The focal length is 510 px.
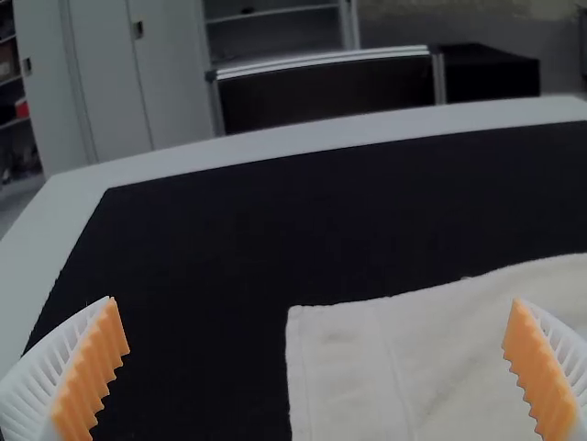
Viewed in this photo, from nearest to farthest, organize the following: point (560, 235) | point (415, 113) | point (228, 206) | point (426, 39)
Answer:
point (560, 235)
point (228, 206)
point (415, 113)
point (426, 39)

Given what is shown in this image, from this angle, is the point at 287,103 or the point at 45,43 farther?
the point at 45,43

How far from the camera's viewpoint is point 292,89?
160.1cm

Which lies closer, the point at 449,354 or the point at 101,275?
the point at 449,354

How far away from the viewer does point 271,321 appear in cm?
45.6

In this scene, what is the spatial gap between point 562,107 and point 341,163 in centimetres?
64.4

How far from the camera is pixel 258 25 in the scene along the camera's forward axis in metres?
3.47

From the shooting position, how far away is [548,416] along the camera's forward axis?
9.3cm

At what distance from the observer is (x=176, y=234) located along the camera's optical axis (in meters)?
0.64

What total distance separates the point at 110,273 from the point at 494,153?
61.0cm

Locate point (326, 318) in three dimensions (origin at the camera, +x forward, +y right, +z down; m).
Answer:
(0.451, 0.006, 0.080)

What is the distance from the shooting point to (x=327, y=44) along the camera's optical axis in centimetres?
360.6

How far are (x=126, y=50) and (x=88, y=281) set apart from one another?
307.0 cm

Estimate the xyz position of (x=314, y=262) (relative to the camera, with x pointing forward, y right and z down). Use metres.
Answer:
(0.544, -0.006, 0.035)

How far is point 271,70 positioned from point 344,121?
614 mm

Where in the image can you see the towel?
[348, 367]

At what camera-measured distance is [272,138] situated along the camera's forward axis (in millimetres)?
1004

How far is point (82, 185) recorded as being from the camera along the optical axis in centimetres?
89.9
